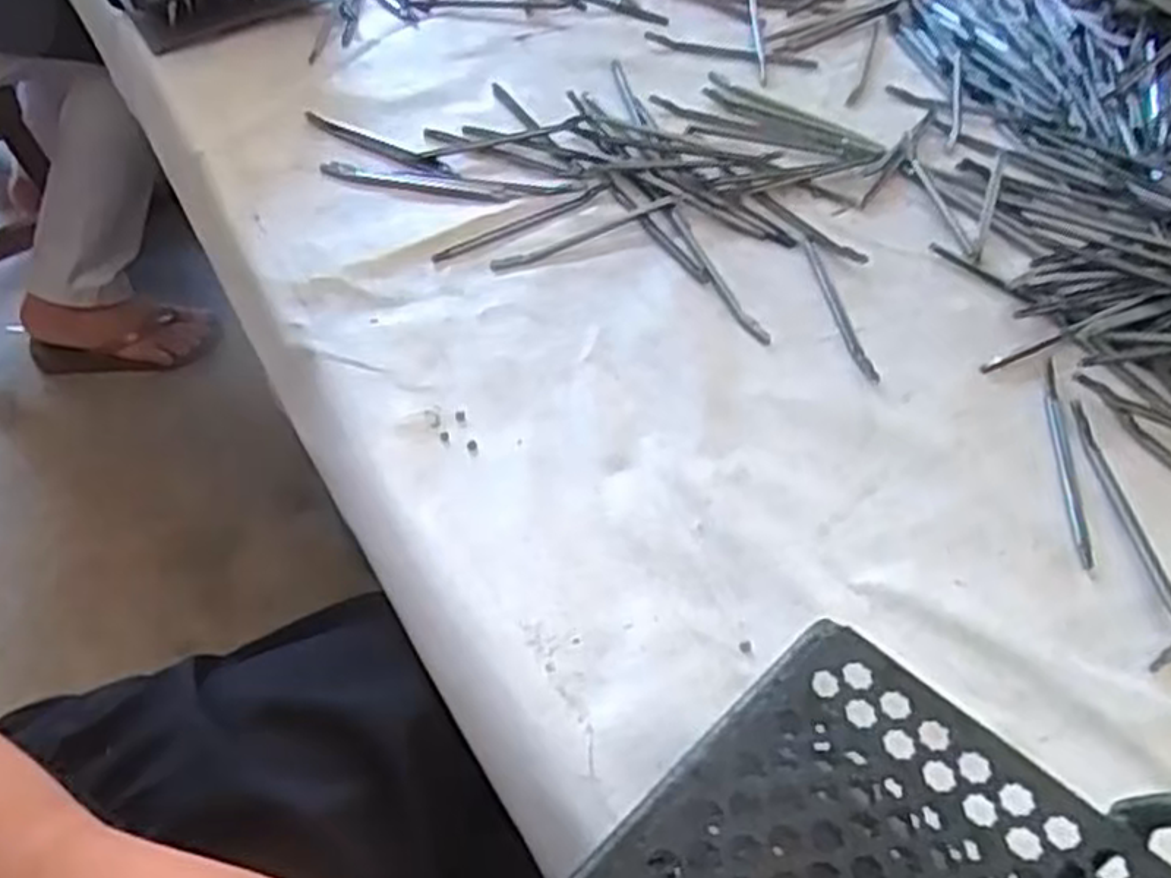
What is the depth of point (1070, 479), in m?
0.457
